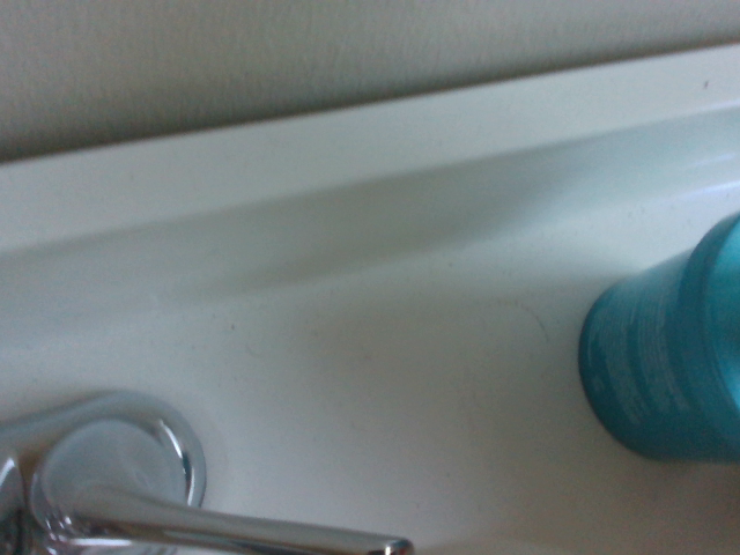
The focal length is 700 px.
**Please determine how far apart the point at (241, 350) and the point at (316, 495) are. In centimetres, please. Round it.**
5 centimetres.

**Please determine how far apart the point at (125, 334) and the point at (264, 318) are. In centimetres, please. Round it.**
4 centimetres.

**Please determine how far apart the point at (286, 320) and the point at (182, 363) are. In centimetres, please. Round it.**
4 centimetres.

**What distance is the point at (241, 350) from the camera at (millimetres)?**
233 millimetres.

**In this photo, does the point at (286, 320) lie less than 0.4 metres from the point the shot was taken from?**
Yep.

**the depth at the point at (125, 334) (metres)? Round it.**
0.23 metres.

